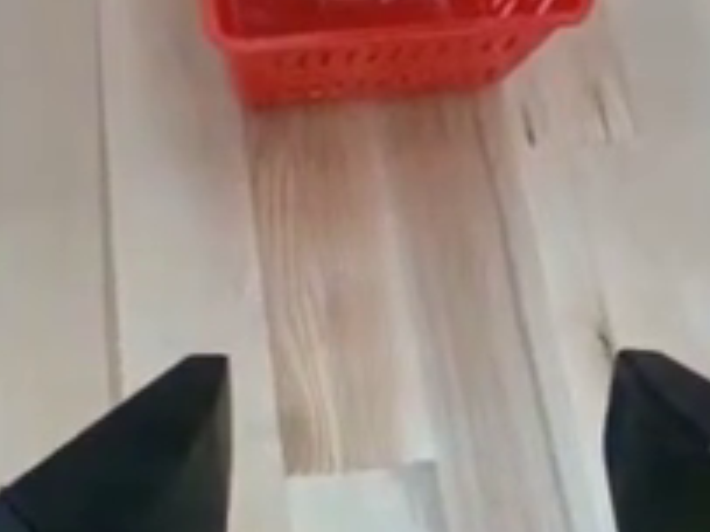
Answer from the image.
(1) Measure the straight-line distance from the spot at pixel (564, 376) to the spot at pixel (505, 320). Give it in centimeters.
Solution: Around 2.5 cm.
(2) What's the z-distance of the spot at pixel (536, 428) from the camera? Give it in centimeters.
Solution: It's about 34.6 cm away.
(3) What's the distance to the spot at pixel (505, 320) from the camera position? Give it in centimeters.
Solution: About 35.8 cm from the camera.
(4) Please tell me the depth of the spot at pixel (564, 376) as seen from the camera. Give it in centimeters.
Solution: 35.4 cm, roughly.
